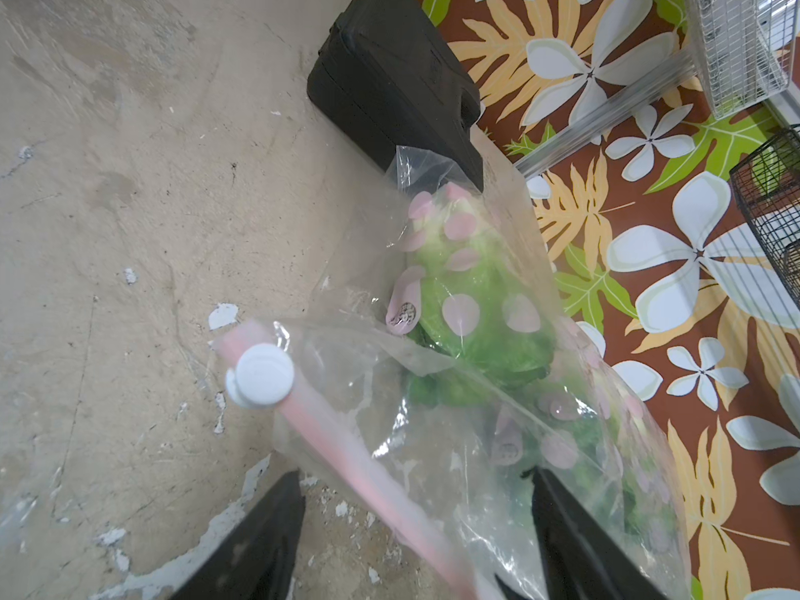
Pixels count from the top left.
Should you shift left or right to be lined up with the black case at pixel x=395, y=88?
Left, judging by the image.
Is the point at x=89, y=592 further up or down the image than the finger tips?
The point at x=89, y=592 is further down in the image.
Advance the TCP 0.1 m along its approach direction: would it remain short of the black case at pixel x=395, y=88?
yes
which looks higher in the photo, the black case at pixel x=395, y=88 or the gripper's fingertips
The black case at pixel x=395, y=88 is higher in the photo.
